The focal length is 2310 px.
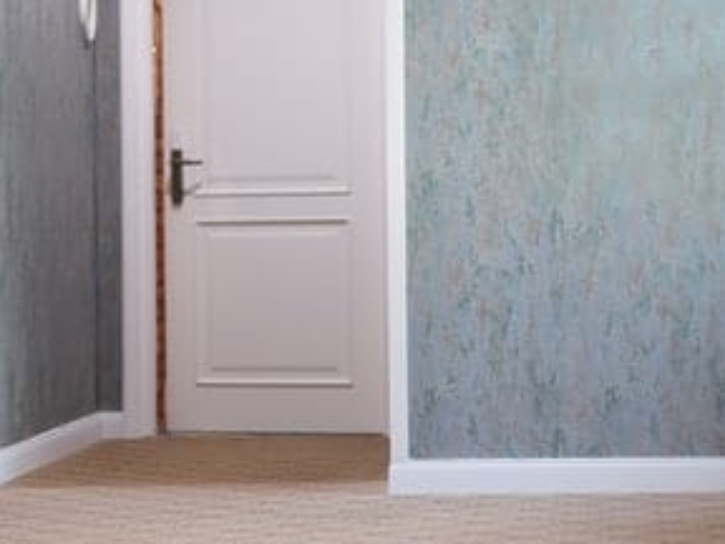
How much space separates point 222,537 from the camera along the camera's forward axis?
232 inches

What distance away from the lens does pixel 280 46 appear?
905cm

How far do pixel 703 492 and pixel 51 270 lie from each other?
2.53m

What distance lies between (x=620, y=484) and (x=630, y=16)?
1.39m

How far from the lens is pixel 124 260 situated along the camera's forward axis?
8.91m

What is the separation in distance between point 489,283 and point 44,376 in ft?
6.16

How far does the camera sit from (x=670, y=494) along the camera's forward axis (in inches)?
267

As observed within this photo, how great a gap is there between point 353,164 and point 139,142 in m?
0.84

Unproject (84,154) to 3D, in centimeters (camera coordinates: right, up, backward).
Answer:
(-105, 44, -869)

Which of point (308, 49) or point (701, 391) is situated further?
point (308, 49)

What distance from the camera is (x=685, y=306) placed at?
22.5 ft

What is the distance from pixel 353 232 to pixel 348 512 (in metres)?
2.69

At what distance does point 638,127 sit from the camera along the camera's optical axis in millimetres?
6849

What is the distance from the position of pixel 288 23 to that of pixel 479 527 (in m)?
3.45

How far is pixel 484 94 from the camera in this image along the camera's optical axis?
6.88m

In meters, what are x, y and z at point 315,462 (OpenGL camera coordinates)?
(-0.16, -0.65, -7.93)

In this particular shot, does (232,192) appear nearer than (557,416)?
No

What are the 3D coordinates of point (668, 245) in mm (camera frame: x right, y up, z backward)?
(906, 79, -6853)

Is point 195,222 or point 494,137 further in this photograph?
point 195,222

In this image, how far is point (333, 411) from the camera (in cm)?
903

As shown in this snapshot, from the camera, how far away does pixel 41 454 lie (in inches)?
312
